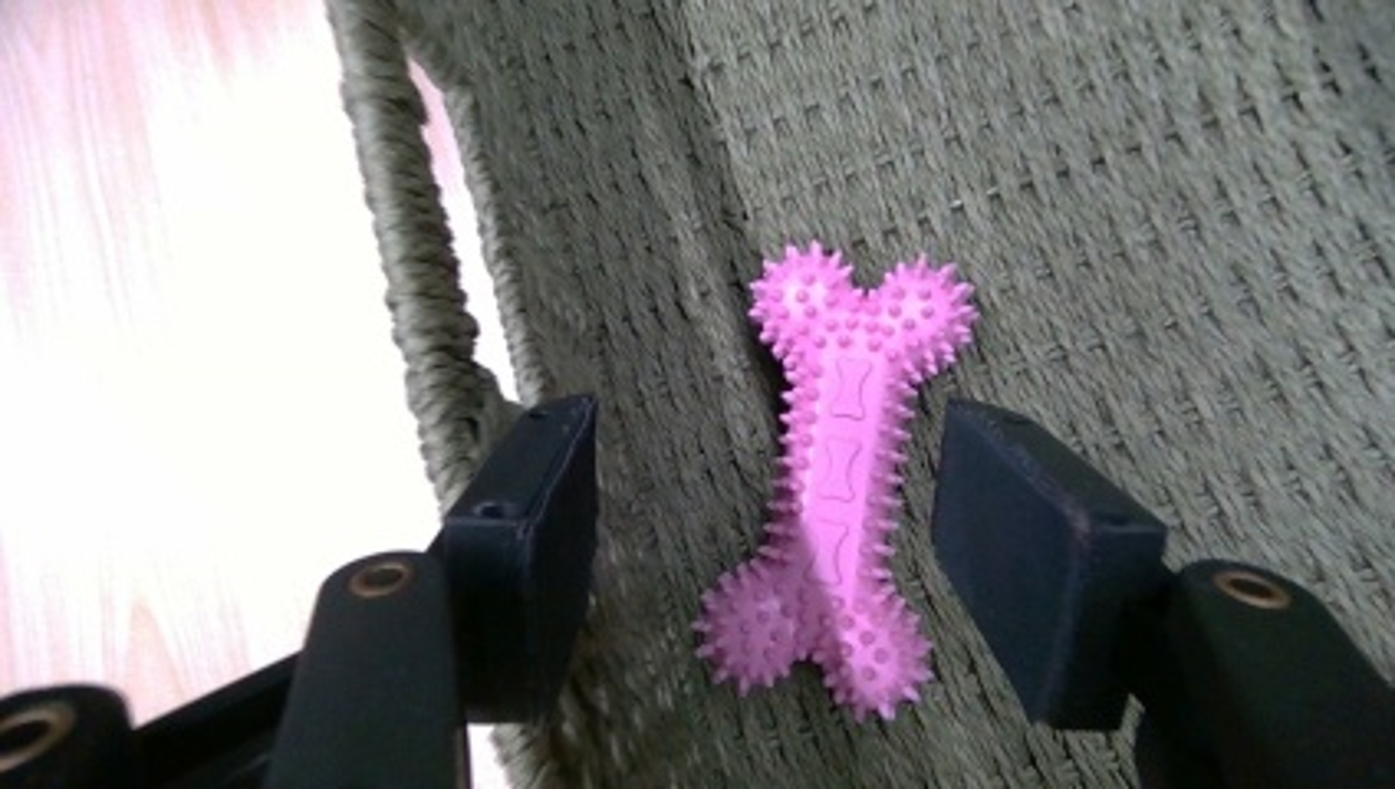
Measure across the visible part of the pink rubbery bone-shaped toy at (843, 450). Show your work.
Real size ≈ 9.2 cm
Endpoints: (812, 654), (869, 290)
Size in pixels = √((869 - 812)² + (654 - 290)²) = 368 px
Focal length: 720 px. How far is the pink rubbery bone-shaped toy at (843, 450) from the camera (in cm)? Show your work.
Depth = focal length × real size / size in pixels = 720 × 9.2 / 368 = 18.0 cm
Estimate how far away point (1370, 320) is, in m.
0.191
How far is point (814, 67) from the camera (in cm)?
22.5
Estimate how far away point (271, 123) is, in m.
0.262
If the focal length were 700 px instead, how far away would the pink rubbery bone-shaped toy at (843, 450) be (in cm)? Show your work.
Depth = focal length × real size / size in pixels = 700 × 9.2 / 368 = 17.5 cm
